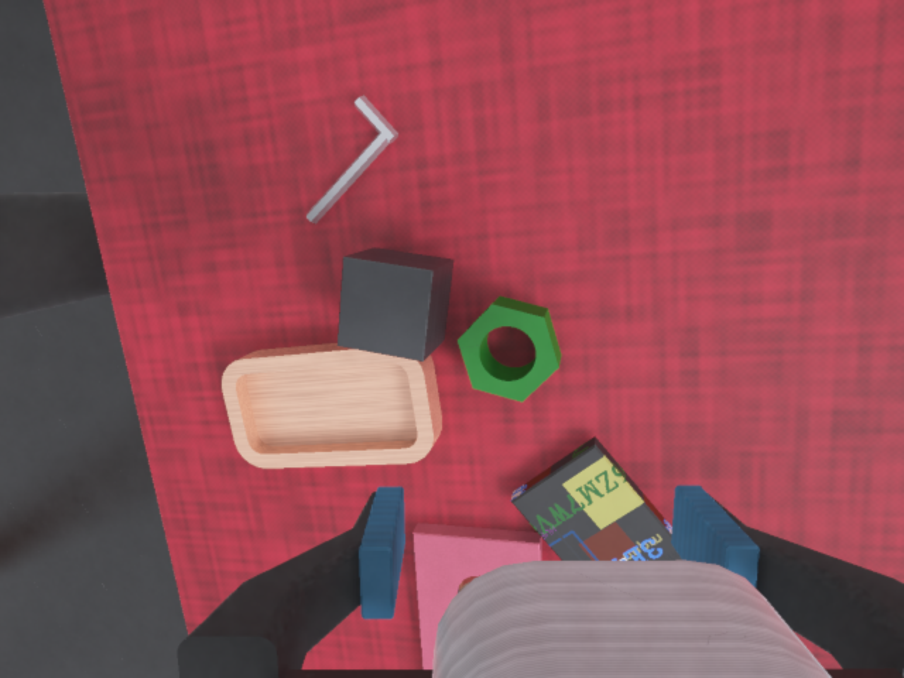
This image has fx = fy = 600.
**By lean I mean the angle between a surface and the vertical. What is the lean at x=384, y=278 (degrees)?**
90

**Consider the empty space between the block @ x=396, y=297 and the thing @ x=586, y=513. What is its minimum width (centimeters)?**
6

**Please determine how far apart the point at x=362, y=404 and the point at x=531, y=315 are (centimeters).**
8

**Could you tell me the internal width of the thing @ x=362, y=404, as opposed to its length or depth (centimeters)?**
3

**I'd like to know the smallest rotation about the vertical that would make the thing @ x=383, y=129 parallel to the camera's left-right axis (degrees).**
44

